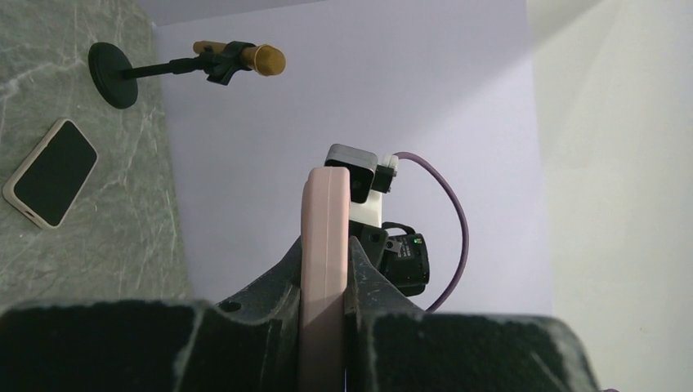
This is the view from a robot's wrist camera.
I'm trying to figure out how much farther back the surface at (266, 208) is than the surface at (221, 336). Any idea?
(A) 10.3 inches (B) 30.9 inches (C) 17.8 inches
B

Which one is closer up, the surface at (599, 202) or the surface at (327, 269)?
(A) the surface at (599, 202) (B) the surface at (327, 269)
B

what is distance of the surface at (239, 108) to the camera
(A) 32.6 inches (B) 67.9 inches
A

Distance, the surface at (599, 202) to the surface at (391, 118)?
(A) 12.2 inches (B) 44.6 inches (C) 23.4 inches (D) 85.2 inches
C

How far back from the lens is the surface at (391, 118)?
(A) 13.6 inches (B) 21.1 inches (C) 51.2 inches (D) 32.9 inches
D

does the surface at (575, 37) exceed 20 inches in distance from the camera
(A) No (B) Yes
B

